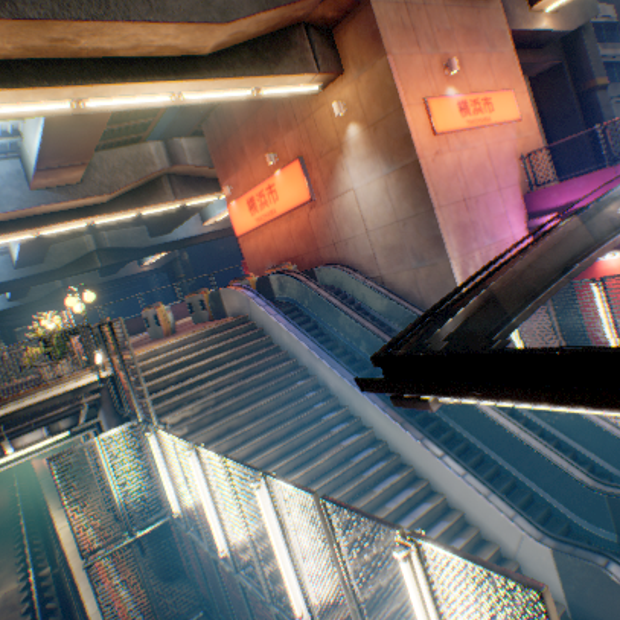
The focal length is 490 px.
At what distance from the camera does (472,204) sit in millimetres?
14564

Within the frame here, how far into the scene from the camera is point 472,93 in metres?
14.9

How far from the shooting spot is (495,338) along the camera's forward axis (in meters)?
2.73

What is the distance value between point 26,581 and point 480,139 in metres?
22.9

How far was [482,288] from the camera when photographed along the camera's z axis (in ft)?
9.01

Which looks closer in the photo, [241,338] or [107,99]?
[107,99]

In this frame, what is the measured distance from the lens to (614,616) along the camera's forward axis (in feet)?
25.8

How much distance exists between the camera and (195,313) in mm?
18917

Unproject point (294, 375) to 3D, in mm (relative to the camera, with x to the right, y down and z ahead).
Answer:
(-393, 1690, 13034)

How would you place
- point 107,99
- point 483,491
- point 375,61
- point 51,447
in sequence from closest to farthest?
point 483,491 → point 107,99 → point 375,61 → point 51,447

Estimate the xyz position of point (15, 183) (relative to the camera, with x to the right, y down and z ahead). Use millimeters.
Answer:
(-12576, -5476, 20809)

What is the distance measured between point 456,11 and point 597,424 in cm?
1293

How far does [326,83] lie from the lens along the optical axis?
1503cm

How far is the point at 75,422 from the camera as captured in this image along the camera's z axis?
14695mm

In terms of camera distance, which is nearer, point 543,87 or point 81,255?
point 543,87

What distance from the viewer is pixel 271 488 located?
620 cm

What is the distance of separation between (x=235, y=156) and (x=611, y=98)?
1157 inches

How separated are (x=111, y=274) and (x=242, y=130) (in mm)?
54041

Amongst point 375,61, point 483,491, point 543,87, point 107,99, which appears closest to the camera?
point 483,491

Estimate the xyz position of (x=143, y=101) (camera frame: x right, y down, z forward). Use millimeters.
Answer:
(-4169, -5279, 12036)

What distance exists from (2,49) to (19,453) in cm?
1013

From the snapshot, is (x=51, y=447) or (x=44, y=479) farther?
(x=44, y=479)

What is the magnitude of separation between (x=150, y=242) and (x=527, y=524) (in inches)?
1666
